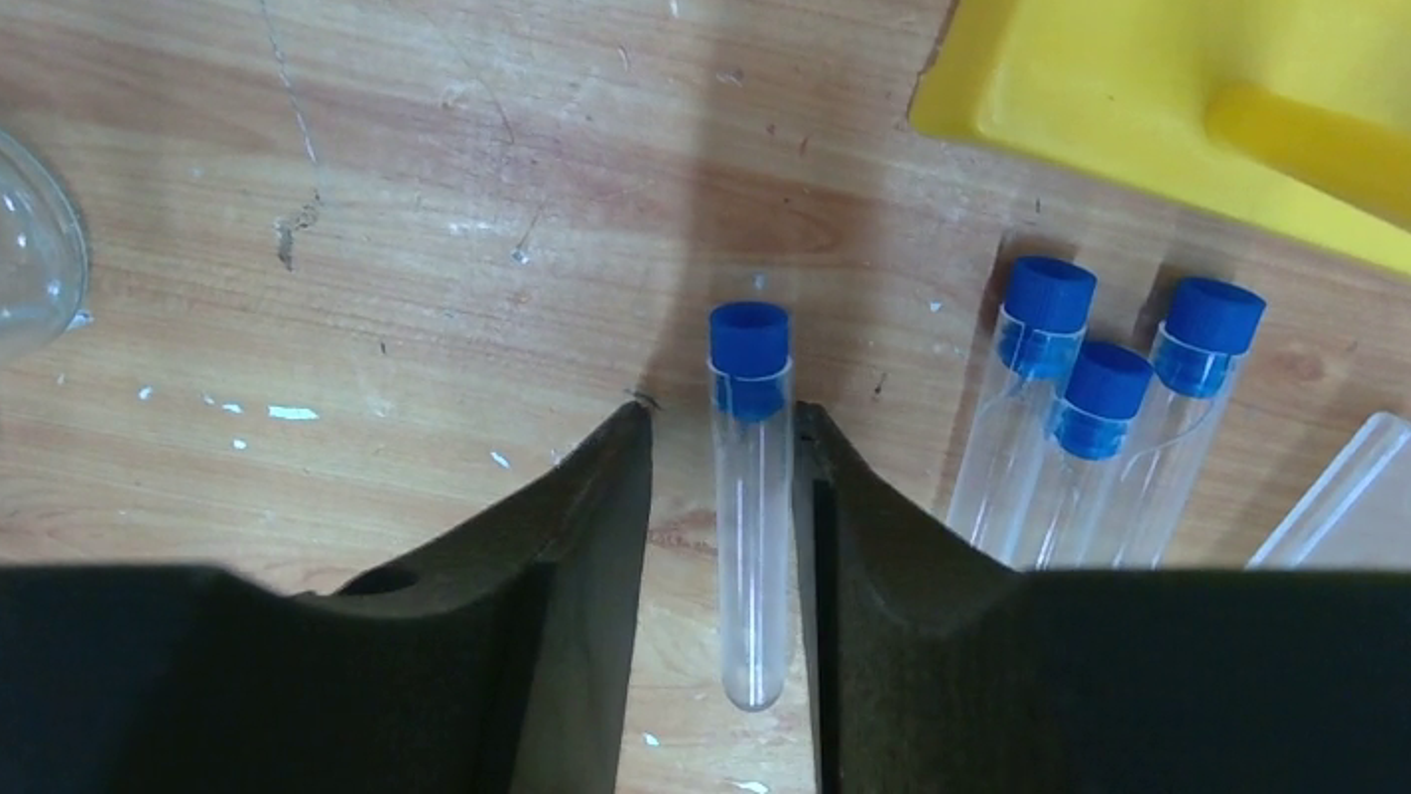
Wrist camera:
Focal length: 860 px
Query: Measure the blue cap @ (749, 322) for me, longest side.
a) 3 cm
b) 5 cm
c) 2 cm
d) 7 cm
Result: c
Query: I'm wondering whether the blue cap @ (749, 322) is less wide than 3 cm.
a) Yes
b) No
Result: a
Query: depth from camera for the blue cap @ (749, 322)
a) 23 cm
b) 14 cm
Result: b
